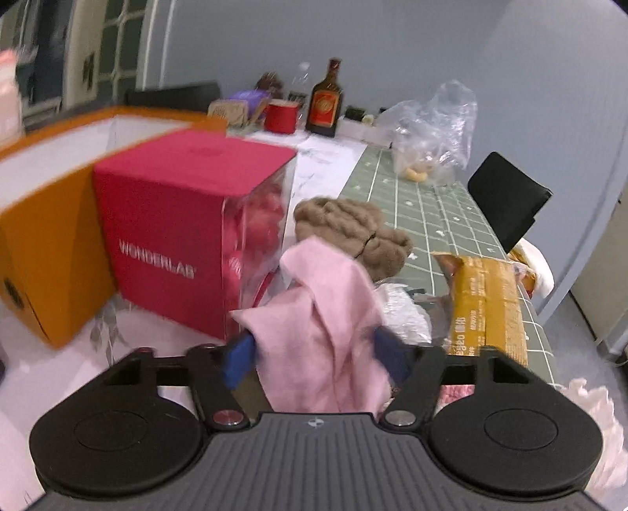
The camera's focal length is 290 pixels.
1. Which one's further back, the yellow snack packet near (487, 311) or the green checked table near (432, 212)?
The green checked table.
2. please estimate depth for the crumpled pink cloth near (322, 307)
14.8 cm.
3. How far away does point (513, 328) sit from the point where this was shot?
17.1 cm.
4. Compared with the plastic bag near (432, 130), is the red cup near (281, 116) farther from the camera?
Yes.
5. Looking at this photo, what's the depth of the red WONDERLAB box near (177, 236)?
16.2 cm.
6. What's the distance from my viewpoint to the brown bottle near (326, 102)?
78.5 cm.
7. Q: distance between the black chair near (506, 197) and the red WONDERLAB box near (177, 236)?
70.1 cm.
8. how far the crumpled pink cloth near (322, 307) from point (453, 39)
107.7 cm.
